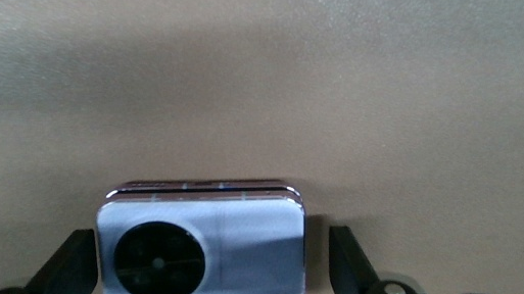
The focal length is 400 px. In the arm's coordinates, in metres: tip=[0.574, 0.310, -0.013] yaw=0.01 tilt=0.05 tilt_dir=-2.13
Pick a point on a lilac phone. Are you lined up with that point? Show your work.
Lilac phone: at (201, 257)
Going straight down, the gripper lands at: (213, 234)
Error right in the picture ≈ -0.002 m
Error up in the picture ≈ 0.006 m (measured parallel to the ground, though from here the point appears below the landing spot)
Picture right, in the arm's axes = (cos(yaw), sin(yaw)) = (cos(0.01), sin(0.01)) = (1.000, 0.010)
Picture up, in the arm's axes = (-sin(yaw), cos(yaw)) = (-0.010, 1.000)
Move = error right × picture right + error up × picture up = -0.002 × (1.000, 0.010) + 0.006 × (-0.010, 1.000) = (-0.002, 0.006) m
Goal = tip + move = (0.574, 0.310) + (-0.002, 0.006) = (0.572, 0.316) m
Length of the move = √((-0.002)² + 0.006²) = 0.006 m
Lined up (within 0.02 m)? 0.006 < 0.02, so yes
